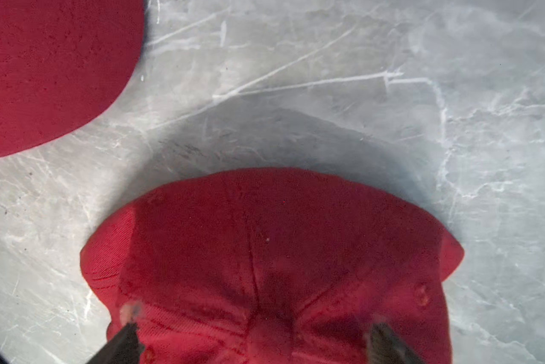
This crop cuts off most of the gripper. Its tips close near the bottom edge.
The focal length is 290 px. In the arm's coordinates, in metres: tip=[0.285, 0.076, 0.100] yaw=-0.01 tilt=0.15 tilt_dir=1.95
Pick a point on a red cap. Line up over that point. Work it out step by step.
Red cap: pixel (261, 261)
Going straight down, the gripper lands at: (255, 340)
Gap right in the picture ≈ 0.001 m
Gap up in the picture ≈ 0.017 m
Picture right, in the arm's axes = (cos(yaw), sin(yaw)) = (cos(-0.01), sin(-0.01)) = (1.000, -0.010)
Picture up, in the arm's axes = (-sin(yaw), cos(yaw)) = (0.010, 1.000)
Move = gap right × picture right + gap up × picture up = 0.001 × (1.000, -0.010) + 0.017 × (0.010, 1.000) = (0.001, 0.017) m
Target = tip + move = (0.285, 0.076) + (0.001, 0.017) = (0.286, 0.093) m
Length of the move = √(0.001² + 0.017²) = 0.017 m
Lined up before moving (within 0.02 m)? 0.017 < 0.02, so yes
